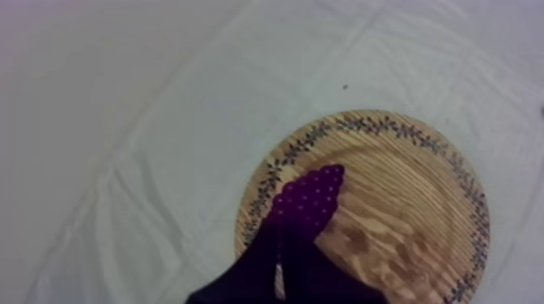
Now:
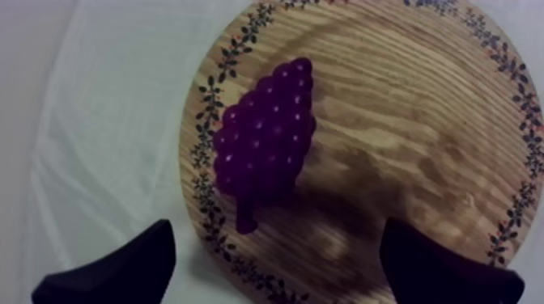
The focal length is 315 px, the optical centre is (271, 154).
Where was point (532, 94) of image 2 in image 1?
[484, 214]
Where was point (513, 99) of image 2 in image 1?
[470, 216]
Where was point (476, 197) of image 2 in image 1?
[430, 276]
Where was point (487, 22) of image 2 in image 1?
[464, 163]
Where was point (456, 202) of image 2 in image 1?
[416, 277]
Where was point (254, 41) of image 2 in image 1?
[312, 145]
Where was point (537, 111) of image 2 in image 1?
[486, 226]
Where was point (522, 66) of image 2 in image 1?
[482, 195]
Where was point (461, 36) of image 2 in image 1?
[443, 170]
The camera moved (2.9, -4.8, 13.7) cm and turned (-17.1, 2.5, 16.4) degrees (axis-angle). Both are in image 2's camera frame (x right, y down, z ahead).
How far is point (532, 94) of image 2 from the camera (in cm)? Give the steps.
Same point in image 1: (484, 214)
Lens distortion: too large to triangulate
Estimated depth ≈ 19.9 cm
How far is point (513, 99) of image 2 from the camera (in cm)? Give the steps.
Same point in image 1: (470, 216)
Lens distortion: too large to triangulate
Estimated depth ≈ 20.5 cm
